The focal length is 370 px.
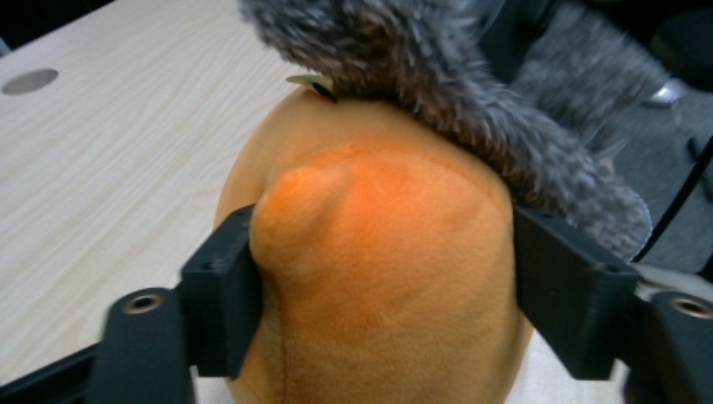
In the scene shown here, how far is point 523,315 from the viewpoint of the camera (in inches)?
3.50

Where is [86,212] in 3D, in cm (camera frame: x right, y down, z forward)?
(-17.5, 0.7, 23.5)

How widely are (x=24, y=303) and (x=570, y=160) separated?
0.857 ft

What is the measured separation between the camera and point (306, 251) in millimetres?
71

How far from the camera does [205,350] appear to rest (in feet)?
0.220

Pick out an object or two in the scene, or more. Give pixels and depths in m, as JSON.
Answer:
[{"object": "orange plush toy", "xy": [379, 219], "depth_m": 0.072}, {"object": "grey fur", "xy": [436, 76], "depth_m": 0.080}]

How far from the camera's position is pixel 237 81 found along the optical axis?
0.333 metres

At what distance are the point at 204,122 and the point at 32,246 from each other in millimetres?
139

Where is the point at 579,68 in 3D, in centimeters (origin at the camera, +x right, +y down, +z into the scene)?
(6.1, -3.7, 9.9)

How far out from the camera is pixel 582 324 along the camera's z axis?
66mm

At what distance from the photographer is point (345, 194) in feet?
0.236

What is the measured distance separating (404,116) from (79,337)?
197mm

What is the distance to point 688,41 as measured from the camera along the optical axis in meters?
0.251

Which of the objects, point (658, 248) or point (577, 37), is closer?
point (577, 37)

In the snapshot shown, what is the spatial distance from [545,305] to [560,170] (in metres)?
0.034

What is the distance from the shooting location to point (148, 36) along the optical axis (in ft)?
1.353

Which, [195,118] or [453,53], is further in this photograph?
[195,118]

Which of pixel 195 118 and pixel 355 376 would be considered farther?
pixel 195 118
